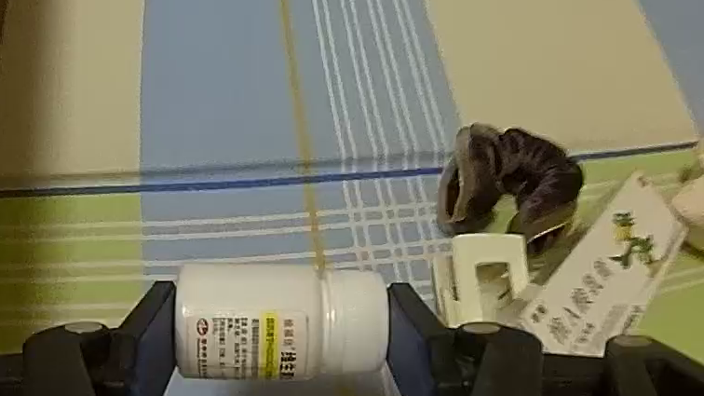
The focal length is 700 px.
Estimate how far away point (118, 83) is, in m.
0.305
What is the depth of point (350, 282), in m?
0.141
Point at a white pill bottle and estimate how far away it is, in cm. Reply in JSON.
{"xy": [244, 321], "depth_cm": 13.4}
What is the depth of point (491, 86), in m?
0.330
